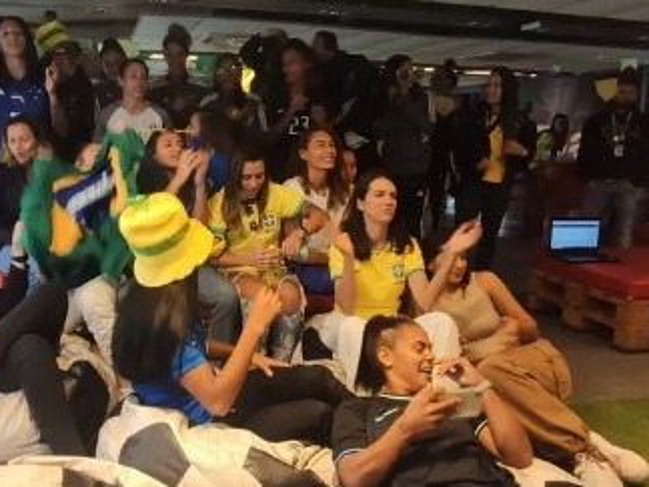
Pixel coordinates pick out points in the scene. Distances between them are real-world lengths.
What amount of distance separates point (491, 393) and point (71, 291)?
156 centimetres

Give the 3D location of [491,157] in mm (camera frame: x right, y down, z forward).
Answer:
(1058, -551, 4916)

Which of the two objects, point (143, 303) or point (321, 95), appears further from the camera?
point (321, 95)

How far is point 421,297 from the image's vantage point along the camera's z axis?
281 cm

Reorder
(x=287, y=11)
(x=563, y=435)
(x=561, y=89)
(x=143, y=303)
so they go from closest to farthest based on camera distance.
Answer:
(x=143, y=303) < (x=563, y=435) < (x=287, y=11) < (x=561, y=89)

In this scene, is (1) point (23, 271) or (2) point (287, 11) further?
(2) point (287, 11)

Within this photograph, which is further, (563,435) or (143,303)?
(563,435)

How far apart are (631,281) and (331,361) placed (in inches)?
77.3

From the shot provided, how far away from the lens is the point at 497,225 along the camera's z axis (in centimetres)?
514

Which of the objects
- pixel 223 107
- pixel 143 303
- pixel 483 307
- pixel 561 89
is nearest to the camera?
pixel 143 303

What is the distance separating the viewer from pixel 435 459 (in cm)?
183

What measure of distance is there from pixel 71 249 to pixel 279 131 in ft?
5.47

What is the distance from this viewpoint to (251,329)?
1.88m

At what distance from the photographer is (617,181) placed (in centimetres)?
522

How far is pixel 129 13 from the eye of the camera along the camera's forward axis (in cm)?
637

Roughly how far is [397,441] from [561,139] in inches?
319

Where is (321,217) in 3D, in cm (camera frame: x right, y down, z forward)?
(-2, -11, 325)

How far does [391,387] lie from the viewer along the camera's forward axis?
190cm

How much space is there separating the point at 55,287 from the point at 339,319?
103cm

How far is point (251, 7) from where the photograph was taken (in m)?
6.14

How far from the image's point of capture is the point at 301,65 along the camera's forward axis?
4.12 metres

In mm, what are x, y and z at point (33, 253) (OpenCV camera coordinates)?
(-1063, 37, 2633)

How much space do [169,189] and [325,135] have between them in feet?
2.61
